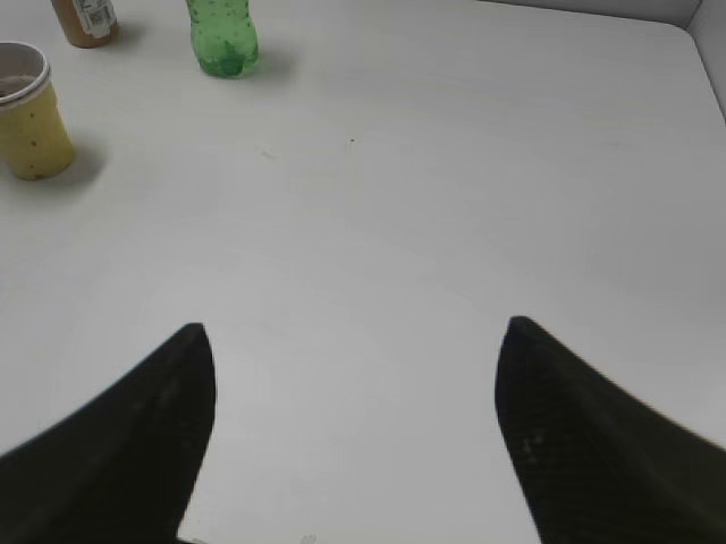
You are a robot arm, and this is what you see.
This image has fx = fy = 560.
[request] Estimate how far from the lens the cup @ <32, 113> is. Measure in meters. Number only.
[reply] 0.395
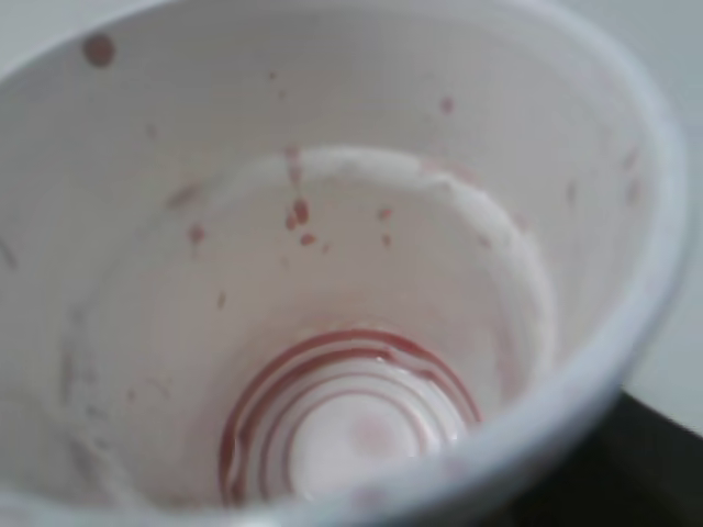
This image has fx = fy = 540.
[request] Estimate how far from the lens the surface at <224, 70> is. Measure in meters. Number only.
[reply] 0.074
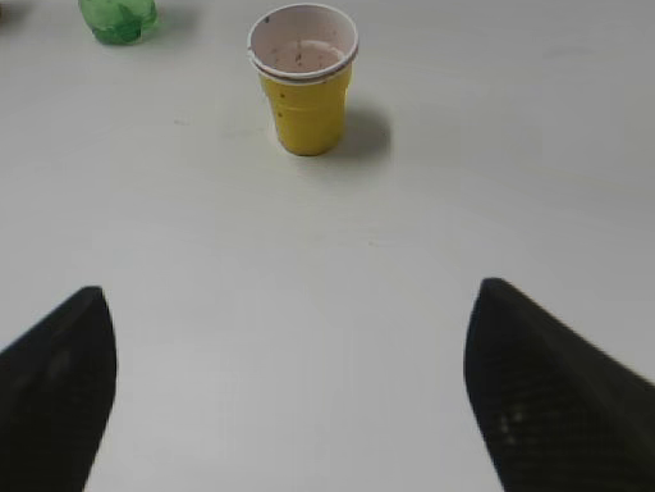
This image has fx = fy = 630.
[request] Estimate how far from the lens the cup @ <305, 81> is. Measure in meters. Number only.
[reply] 0.368
